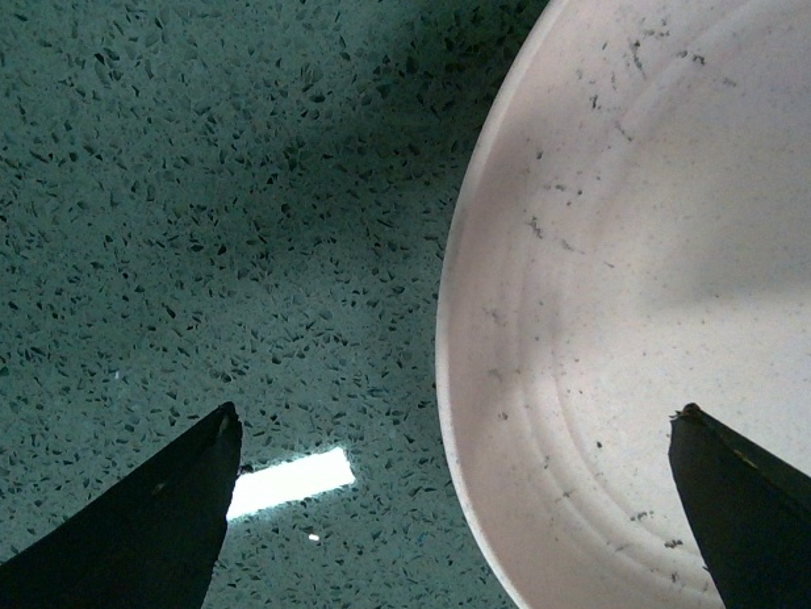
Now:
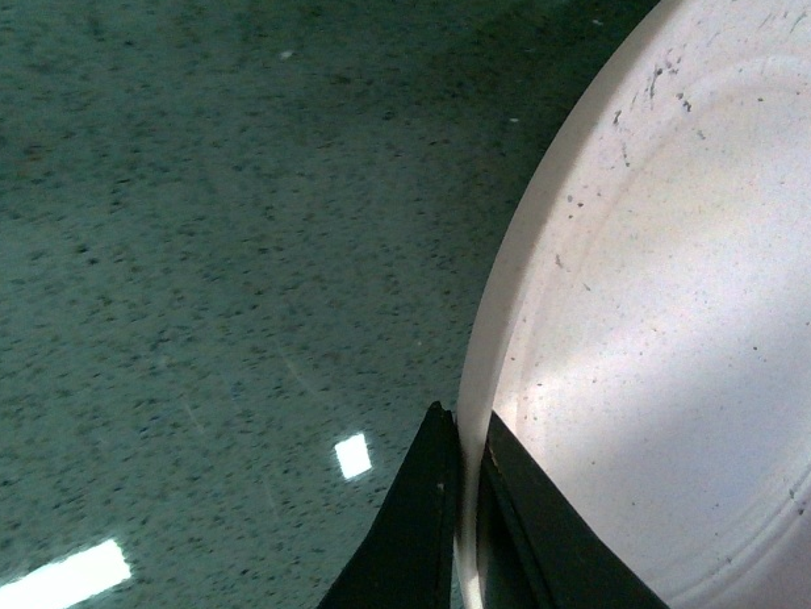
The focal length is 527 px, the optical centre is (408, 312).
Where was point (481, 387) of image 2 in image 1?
moved
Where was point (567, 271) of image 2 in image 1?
moved
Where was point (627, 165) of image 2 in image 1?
moved
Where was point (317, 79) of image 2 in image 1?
out of view
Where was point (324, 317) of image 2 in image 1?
out of view
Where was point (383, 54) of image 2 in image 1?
out of view
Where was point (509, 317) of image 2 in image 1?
moved
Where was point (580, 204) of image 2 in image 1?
moved
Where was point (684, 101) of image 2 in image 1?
moved
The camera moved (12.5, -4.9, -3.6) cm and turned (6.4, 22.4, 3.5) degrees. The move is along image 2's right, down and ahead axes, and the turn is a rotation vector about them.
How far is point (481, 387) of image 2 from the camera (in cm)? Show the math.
Match in image 1: it moved, so can't triangulate
Depth by eye: about 8.6 cm
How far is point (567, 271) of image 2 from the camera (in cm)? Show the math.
Match in image 1: it moved, so can't triangulate
Depth by eye: about 11.0 cm
